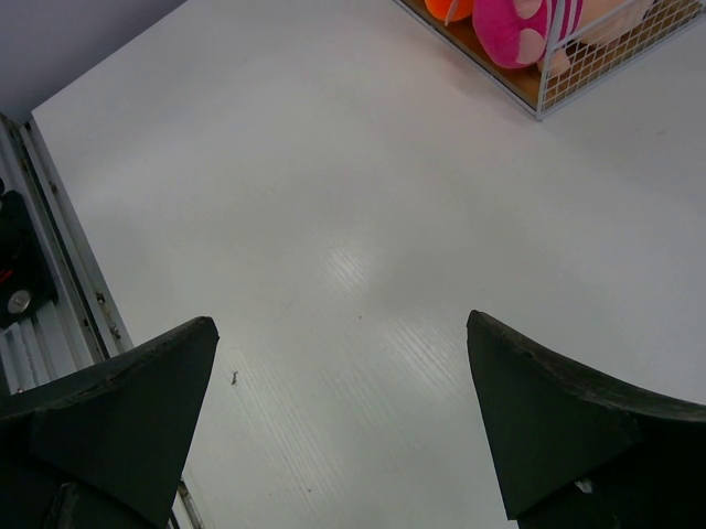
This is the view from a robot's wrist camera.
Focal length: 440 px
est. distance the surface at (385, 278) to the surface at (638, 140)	25.8 cm
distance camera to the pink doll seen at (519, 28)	36.3 cm
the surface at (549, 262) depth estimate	36.0 cm
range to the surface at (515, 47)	37.5 cm
